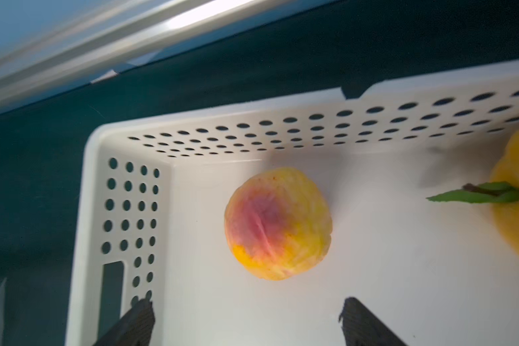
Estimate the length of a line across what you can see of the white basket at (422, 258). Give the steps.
Real span ~ 28.0 cm
Edges: (77, 226), (493, 226)
Span in pixels = 493 - 77 = 416 px
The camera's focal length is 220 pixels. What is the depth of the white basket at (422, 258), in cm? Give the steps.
Distance from the camera = focal length * real span / span in pixels = 220 * 28.0 / 416 = 14.8 cm
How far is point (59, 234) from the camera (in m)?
0.281
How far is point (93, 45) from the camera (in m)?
0.207
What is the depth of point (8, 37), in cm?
24.4
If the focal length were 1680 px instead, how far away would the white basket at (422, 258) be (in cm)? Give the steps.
Distance from the camera = focal length * real span / span in pixels = 1680 * 28.0 / 416 = 113.1 cm
